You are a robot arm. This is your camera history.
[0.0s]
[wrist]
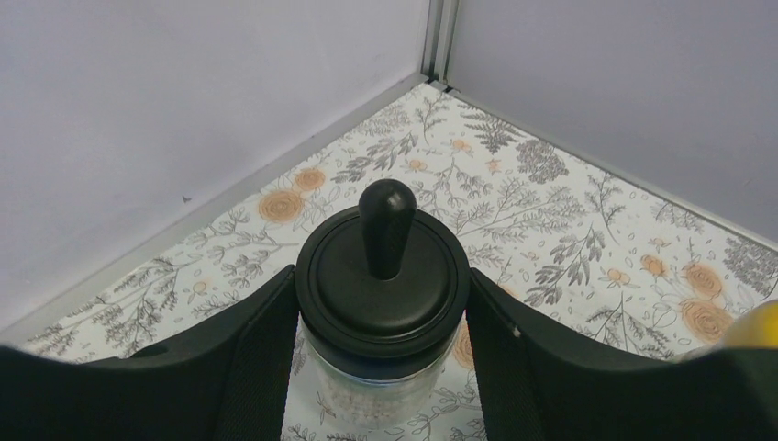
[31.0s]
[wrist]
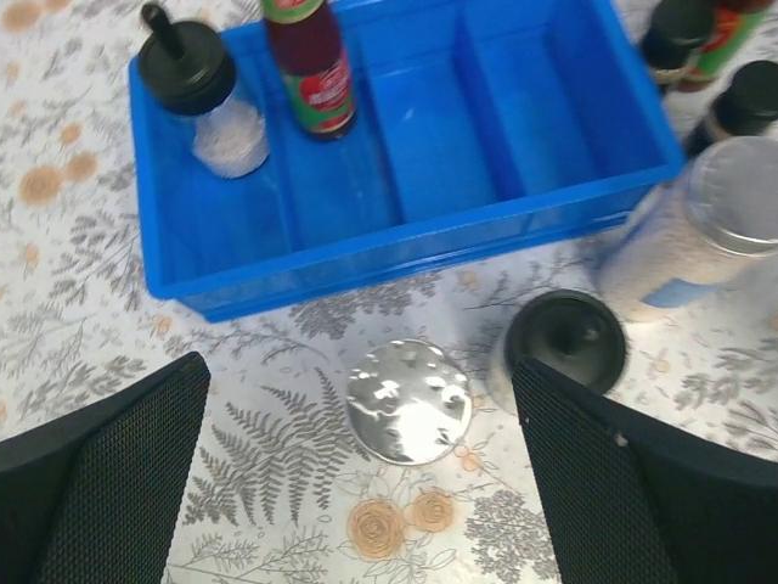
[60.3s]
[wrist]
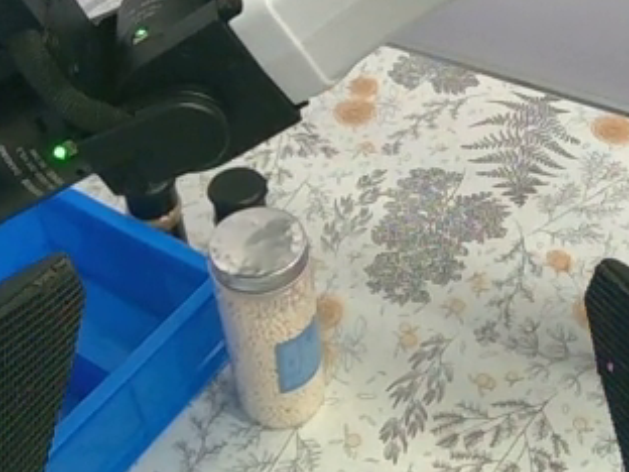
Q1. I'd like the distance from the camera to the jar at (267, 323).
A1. Around 19.8 inches.

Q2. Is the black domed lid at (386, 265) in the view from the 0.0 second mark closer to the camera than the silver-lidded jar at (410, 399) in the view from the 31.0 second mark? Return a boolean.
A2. True

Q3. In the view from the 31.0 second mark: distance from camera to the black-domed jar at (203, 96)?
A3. Around 13.7 inches.

